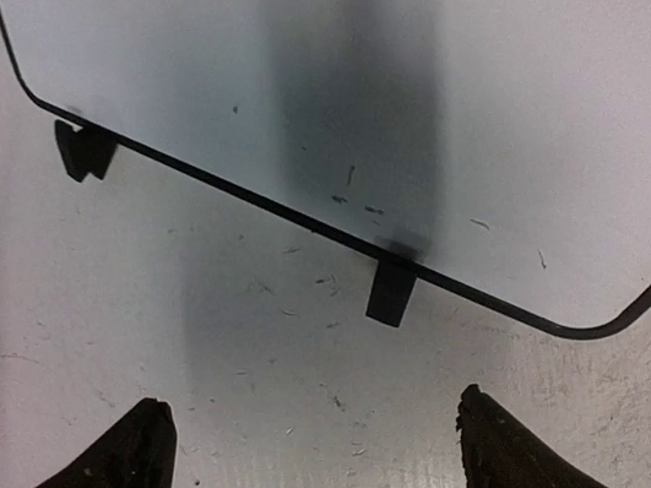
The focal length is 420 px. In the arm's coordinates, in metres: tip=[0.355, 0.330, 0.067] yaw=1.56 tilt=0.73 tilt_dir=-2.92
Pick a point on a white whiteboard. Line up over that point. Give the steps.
White whiteboard: at (505, 71)
Where the gripper would land: (354, 380)
Error right in the image ≈ 0.046 m
Error up in the image ≈ 0.076 m
Image right, in the arm's axes = (cos(yaw), sin(yaw)) = (cos(1.56), sin(1.56)) = (0.011, 1.000)
Image up, in the arm's axes = (-sin(yaw), cos(yaw)) = (-1.000, 0.011)
Move = error right × image right + error up × image up = 0.046 × (0.011, 1.000) + 0.076 × (-1.000, 0.011) = (-0.075, 0.047) m
New position = tip + move = (0.355, 0.330) + (-0.075, 0.047) = (0.280, 0.377) m
Length of the move = √((-0.075)² + 0.047²) = 0.089 m
Lined up already (within 0.02 m)? 0.089 ≥ 0.02, so no
